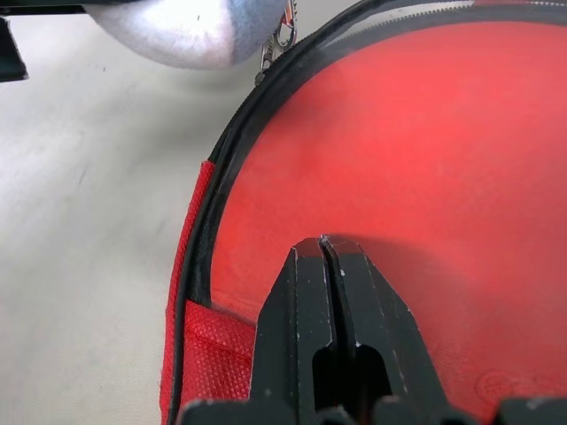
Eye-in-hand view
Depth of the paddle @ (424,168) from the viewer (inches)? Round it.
Roughly 4 inches.
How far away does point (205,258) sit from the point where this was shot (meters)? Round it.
Roughly 0.11 meters.
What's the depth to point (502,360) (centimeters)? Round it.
Roughly 8 centimeters.
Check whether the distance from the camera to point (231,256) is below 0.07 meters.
No.
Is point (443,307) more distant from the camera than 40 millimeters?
Yes.
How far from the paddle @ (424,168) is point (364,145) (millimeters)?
Roughly 21 millimeters.
